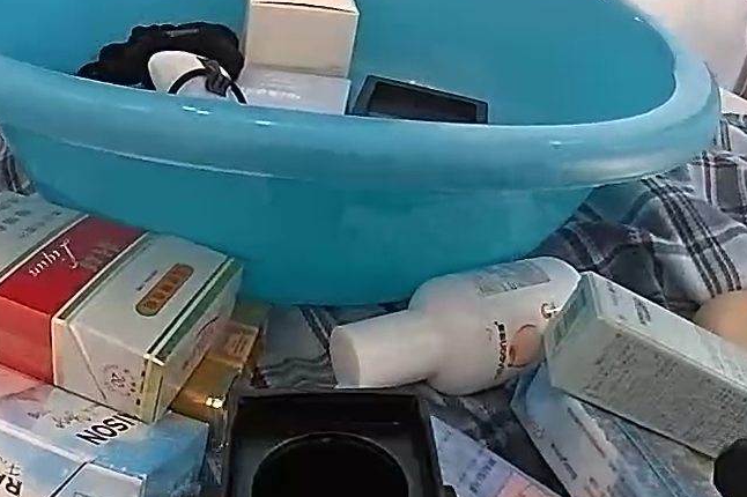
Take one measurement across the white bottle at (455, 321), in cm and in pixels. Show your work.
Actual span: about 3.7 cm
Edges: (447, 277), (470, 393)
Span in pixels = sqrt((470 - 447)^2 + (393 - 277)^2) = 118 px
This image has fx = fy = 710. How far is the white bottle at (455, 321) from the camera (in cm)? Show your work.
Depth = focal length * actual span / span in pixels = 710 * 3.7 / 118 = 22.3 cm
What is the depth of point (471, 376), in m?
0.218
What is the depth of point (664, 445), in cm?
19.8
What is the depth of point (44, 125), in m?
0.156
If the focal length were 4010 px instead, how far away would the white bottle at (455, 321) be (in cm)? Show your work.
Depth = focal length * actual span / span in pixels = 4010 * 3.7 / 118 = 125.7 cm
